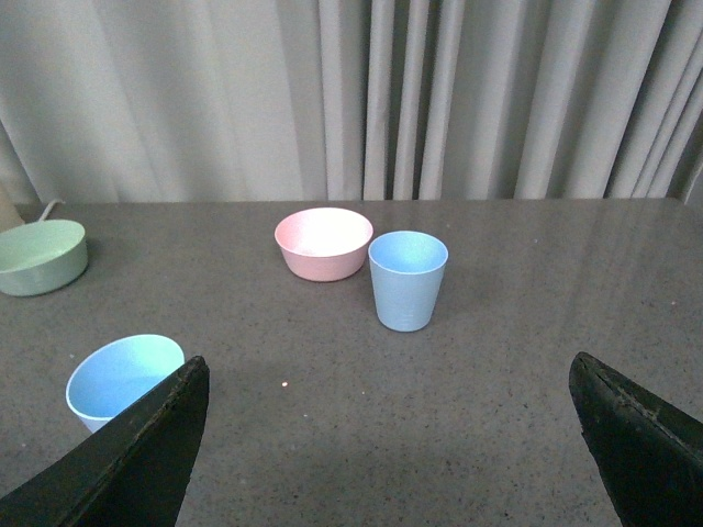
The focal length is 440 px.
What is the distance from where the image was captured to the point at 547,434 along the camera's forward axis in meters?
0.35

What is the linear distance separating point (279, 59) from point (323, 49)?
62 mm

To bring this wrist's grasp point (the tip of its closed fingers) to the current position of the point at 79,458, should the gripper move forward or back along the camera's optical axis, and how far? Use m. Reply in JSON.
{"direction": "back", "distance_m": 0.033}

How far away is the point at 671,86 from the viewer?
1.895ft

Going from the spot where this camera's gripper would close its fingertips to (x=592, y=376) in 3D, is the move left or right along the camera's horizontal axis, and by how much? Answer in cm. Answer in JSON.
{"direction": "right", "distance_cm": 4.3}

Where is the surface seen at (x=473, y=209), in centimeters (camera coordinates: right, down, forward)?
(19.2, -9.4, 68.9)

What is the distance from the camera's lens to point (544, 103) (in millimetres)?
632

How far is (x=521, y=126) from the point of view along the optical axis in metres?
0.68

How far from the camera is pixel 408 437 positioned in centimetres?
34.6

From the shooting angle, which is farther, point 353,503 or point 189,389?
point 353,503

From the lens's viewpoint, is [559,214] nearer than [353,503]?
No

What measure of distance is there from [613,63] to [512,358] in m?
0.45

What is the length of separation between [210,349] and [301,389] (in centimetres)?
10.8

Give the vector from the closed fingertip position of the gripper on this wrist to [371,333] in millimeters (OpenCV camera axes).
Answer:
(13, 43, 348)

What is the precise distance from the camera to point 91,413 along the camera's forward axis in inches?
11.72

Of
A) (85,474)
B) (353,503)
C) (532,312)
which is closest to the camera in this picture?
(85,474)

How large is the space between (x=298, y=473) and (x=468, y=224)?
0.44 meters

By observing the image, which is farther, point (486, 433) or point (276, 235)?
point (276, 235)

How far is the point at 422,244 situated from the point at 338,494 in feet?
0.82

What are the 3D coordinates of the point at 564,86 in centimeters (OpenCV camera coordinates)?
(29.4, -25.3, 60.1)

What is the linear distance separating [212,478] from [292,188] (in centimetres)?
48.2

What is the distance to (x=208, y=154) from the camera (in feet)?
2.26

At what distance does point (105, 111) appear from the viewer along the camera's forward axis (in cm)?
63.8

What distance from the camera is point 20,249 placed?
0.56 meters

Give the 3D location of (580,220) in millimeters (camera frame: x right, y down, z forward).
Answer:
(343, -73, 653)

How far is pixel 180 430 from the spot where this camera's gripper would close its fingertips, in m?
0.04

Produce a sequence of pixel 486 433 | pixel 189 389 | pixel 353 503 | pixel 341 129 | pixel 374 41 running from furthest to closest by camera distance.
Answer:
1. pixel 341 129
2. pixel 374 41
3. pixel 486 433
4. pixel 353 503
5. pixel 189 389
